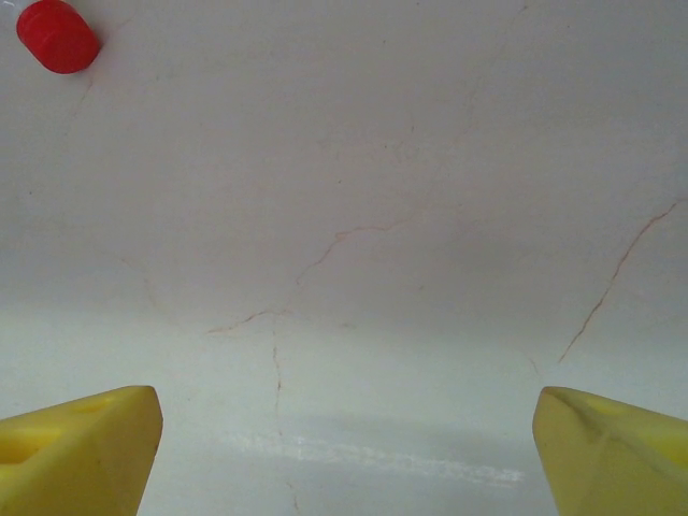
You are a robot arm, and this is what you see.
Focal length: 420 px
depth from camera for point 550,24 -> 16.2 cm
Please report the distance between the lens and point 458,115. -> 17.3 cm
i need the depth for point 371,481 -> 18.7 cm
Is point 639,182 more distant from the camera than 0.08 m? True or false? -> true
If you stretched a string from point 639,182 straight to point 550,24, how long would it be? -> 6.9 cm
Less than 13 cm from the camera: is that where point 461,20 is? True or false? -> false
